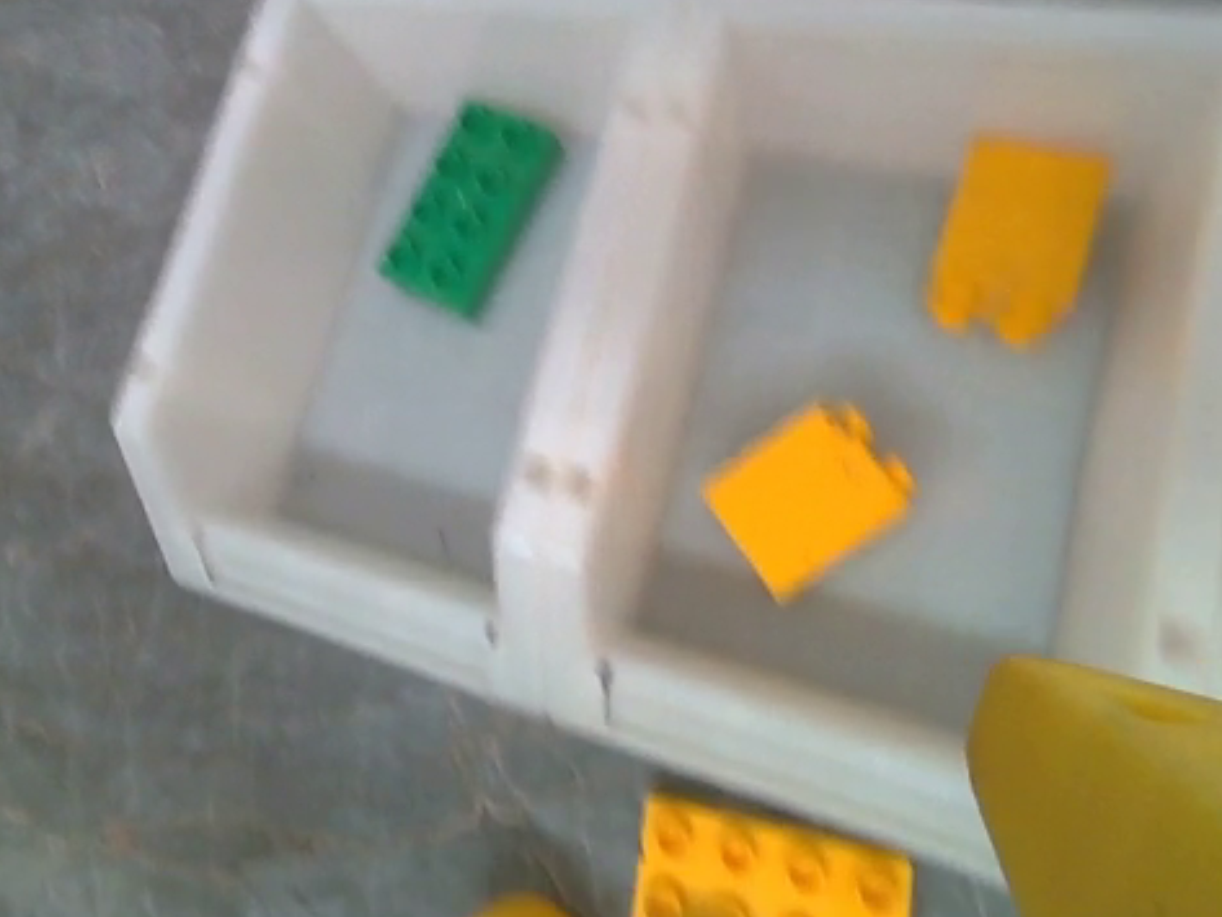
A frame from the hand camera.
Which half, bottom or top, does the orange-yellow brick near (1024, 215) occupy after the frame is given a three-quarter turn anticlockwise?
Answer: bottom
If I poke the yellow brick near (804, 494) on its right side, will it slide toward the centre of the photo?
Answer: yes
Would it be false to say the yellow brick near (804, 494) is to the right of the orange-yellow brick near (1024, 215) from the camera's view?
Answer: yes
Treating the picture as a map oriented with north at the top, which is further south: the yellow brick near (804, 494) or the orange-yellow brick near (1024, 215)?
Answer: the yellow brick
